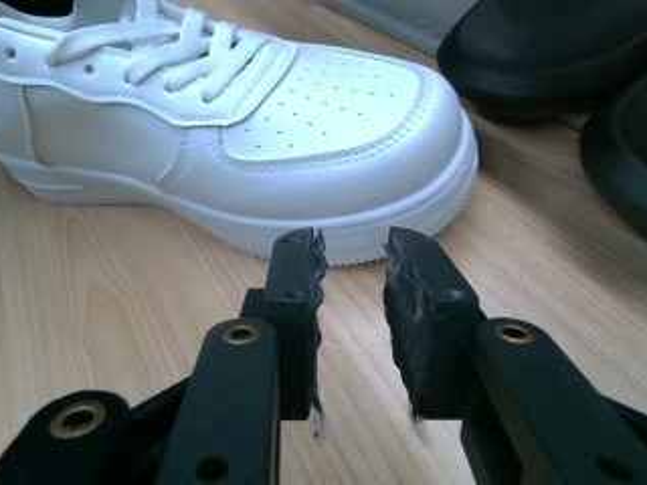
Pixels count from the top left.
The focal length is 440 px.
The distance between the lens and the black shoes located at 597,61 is 17.8 centimetres.
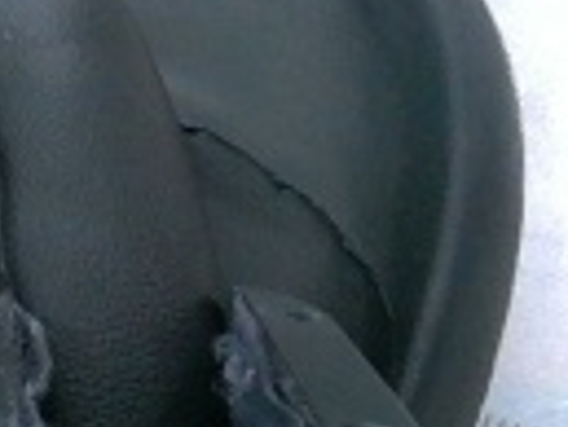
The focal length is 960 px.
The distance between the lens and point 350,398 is 7.9 centimetres.
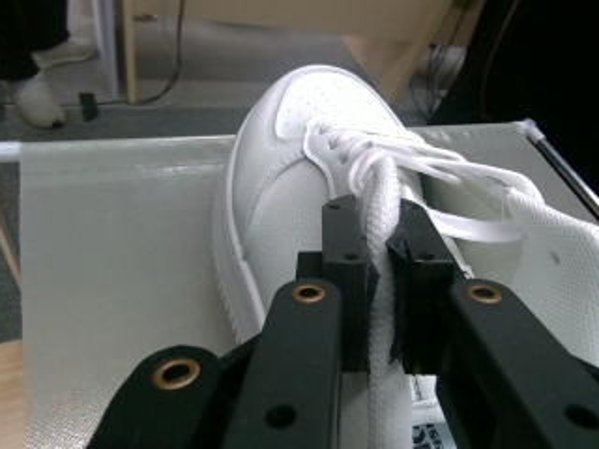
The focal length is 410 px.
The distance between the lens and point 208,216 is 24.6 centimetres.
